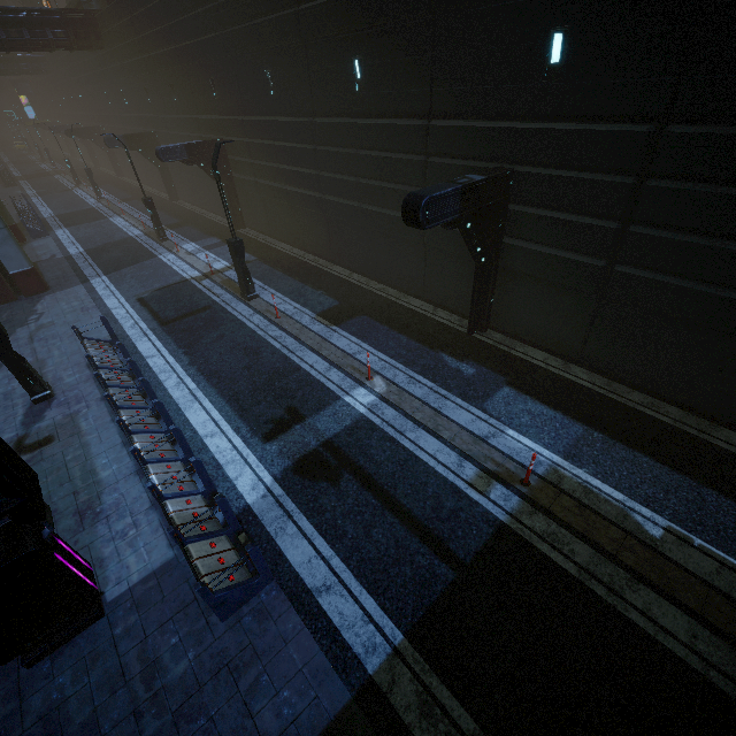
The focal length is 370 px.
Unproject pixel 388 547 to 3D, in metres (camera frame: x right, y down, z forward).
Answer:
(0.38, 3.40, 6.96)

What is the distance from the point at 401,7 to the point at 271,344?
404 inches

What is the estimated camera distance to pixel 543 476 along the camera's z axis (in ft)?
26.2

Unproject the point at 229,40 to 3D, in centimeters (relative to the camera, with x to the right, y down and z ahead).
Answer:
(-611, -1442, 1622)

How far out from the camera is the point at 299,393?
34.8ft

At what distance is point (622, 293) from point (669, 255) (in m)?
1.24

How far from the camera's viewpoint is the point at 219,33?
652 inches

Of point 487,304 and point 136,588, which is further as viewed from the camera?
point 487,304

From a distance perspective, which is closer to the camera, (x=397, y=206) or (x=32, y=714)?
(x=32, y=714)

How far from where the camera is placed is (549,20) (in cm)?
790

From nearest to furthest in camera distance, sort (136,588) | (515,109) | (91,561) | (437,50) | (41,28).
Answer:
1. (136,588)
2. (91,561)
3. (515,109)
4. (437,50)
5. (41,28)

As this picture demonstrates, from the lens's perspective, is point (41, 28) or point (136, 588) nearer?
point (136, 588)

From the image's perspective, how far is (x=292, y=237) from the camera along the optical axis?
795 inches

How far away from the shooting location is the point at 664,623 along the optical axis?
5.77m

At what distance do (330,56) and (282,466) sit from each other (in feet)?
45.0

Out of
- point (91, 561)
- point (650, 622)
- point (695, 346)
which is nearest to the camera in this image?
point (650, 622)

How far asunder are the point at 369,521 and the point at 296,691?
9.26 feet

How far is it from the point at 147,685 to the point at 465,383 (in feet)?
29.5

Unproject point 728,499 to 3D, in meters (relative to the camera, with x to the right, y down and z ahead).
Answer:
(7.16, 2.61, 7.30)

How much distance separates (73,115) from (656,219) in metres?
67.5

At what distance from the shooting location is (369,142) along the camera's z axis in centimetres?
1284

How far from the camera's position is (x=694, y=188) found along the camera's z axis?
725 cm

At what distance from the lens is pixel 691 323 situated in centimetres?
841
